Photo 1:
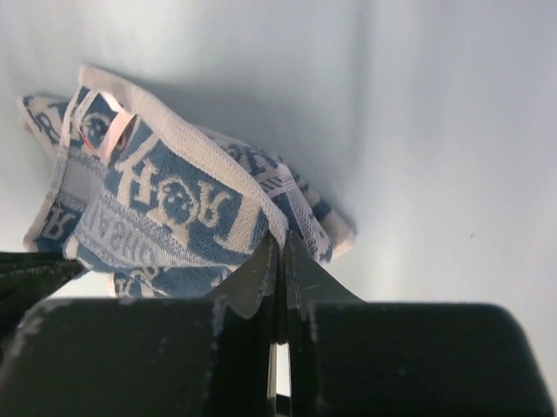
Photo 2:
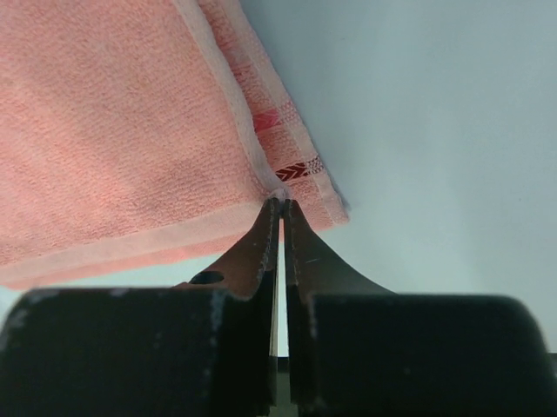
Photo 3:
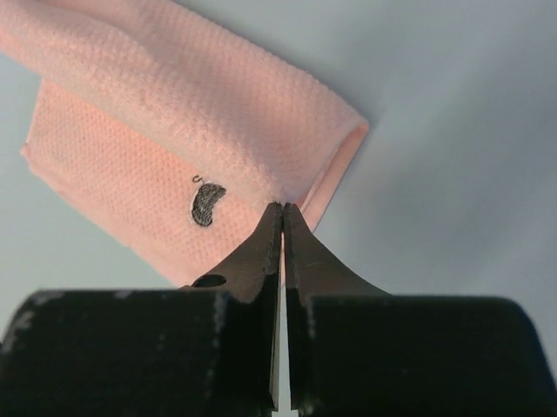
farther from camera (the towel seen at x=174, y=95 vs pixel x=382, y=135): pixel x=382, y=135
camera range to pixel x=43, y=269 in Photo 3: 0.30m
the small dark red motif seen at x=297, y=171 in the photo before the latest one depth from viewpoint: 0.18m
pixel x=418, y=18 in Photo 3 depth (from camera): 0.21m
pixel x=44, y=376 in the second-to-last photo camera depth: 0.03m
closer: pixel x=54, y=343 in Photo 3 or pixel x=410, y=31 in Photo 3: pixel x=54, y=343 in Photo 3
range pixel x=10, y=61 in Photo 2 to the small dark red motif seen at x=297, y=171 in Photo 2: 0.16m
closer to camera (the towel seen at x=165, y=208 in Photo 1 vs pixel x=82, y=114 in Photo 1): the towel seen at x=165, y=208 in Photo 1
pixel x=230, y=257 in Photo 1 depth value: 0.18m
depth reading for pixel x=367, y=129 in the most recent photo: 0.21m
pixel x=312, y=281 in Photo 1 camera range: 0.09m
